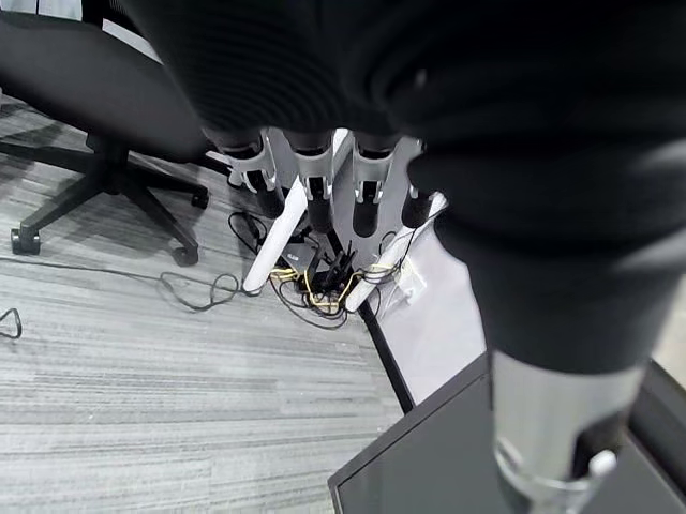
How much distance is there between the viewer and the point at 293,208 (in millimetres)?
836

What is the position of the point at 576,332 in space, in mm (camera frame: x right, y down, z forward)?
(46, 11, 69)

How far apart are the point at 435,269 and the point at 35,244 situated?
954 millimetres

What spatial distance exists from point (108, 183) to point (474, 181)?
1.006 metres

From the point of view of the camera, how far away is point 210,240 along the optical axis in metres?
1.040

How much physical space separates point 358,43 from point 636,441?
10.96 inches

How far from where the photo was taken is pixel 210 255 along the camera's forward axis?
992 mm

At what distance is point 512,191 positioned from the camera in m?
0.051

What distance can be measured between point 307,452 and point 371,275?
545mm

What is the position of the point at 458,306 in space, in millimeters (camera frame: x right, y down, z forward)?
(284, 74, 888)

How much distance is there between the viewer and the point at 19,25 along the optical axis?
1.958 ft

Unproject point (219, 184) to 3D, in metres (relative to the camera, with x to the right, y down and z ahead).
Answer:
(-0.512, -0.367, 1.311)

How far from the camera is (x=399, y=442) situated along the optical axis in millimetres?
361

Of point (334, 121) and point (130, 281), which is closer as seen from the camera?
point (334, 121)

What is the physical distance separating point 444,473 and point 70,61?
2.896 feet

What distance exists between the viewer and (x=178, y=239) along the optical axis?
0.890 meters

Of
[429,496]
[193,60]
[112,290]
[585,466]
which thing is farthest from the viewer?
[112,290]

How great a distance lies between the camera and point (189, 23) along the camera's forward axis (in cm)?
5.6

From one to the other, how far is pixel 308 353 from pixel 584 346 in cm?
89.2

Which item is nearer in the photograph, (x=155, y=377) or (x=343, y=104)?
(x=343, y=104)

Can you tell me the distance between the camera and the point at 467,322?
33.65 inches

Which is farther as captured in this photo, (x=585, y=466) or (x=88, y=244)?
(x=88, y=244)

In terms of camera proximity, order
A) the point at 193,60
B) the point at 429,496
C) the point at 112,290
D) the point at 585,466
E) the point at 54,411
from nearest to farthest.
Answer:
the point at 193,60, the point at 585,466, the point at 429,496, the point at 54,411, the point at 112,290
